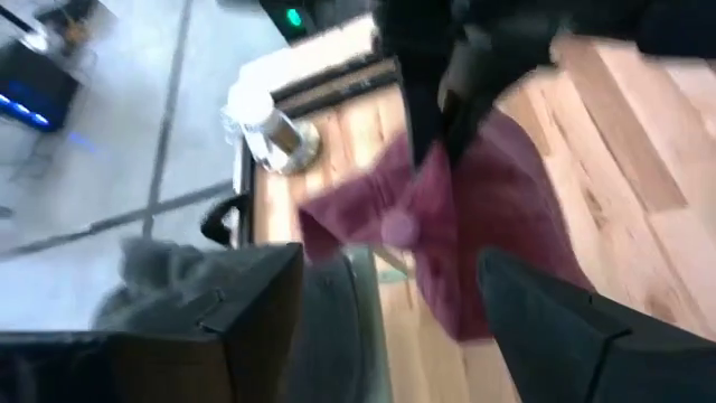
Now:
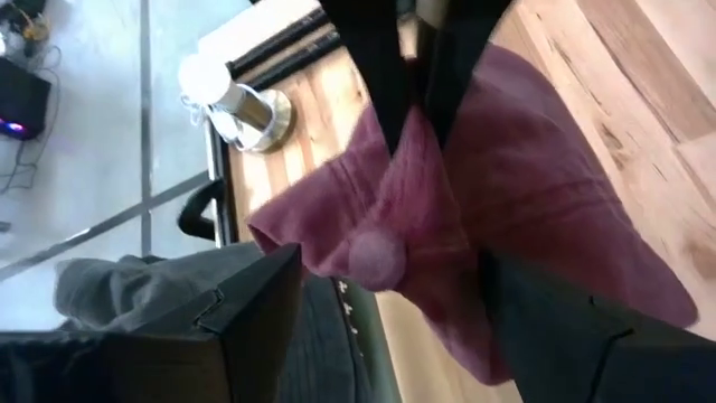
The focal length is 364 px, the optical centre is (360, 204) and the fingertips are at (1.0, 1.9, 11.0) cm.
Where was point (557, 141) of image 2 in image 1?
[531, 188]
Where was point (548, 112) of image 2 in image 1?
[528, 167]
